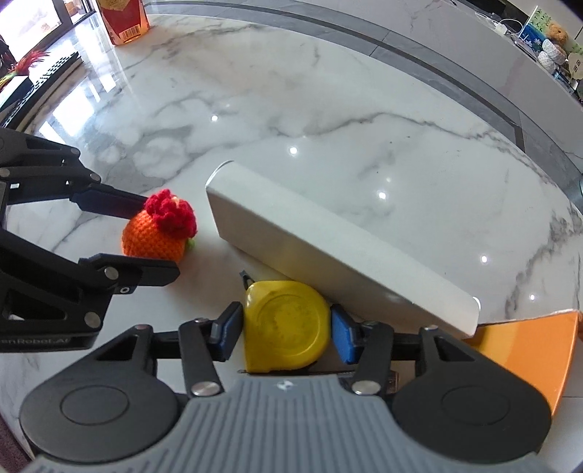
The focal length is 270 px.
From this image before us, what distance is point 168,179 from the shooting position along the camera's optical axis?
0.191 m

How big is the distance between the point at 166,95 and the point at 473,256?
0.315m

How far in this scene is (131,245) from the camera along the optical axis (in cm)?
13.6

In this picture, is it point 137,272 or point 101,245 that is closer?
point 137,272

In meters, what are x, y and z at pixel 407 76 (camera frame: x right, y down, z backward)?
(0.140, -0.196, -0.250)

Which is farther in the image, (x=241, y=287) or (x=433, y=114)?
(x=433, y=114)

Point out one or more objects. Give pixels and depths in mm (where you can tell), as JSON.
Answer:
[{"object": "yellow tape measure", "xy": [287, 326], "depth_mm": 126}, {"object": "orange box", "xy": [528, 349]}]

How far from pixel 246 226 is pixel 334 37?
46.19 inches

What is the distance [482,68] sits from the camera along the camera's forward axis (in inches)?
33.49

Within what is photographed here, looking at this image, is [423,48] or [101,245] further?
[423,48]

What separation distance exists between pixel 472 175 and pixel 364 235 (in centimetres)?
17.4

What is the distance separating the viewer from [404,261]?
0.389 feet

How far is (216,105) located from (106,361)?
22.3cm

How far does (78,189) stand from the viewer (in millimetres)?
115

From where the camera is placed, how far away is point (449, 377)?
0.056 meters

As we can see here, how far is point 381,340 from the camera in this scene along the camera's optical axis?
82mm

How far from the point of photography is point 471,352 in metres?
0.066

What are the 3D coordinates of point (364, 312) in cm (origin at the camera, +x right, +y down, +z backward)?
(4.4, 3.8, -14.7)
